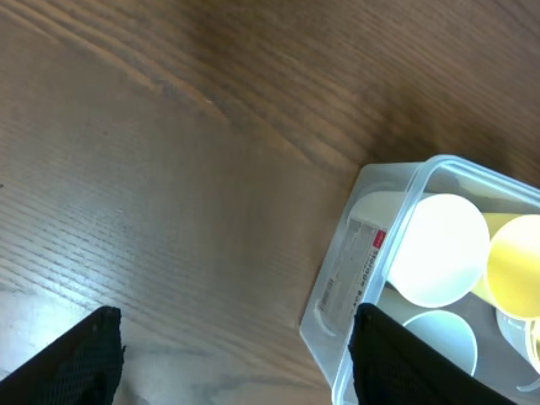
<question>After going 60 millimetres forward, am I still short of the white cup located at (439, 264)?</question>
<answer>Yes</answer>
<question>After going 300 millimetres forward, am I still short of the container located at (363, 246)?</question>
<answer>No</answer>
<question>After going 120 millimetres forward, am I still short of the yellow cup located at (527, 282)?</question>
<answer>Yes</answer>
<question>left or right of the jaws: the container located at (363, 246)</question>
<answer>right</answer>
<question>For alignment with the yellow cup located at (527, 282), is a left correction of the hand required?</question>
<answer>No</answer>
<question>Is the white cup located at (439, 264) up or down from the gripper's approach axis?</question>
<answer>Down</answer>
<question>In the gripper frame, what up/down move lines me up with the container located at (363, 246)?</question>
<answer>Down: 93 millimetres</answer>
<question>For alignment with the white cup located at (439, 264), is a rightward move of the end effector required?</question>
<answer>Yes</answer>
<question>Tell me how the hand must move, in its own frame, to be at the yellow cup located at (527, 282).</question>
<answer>Right: 223 millimetres / down: 122 millimetres / forward: 162 millimetres</answer>
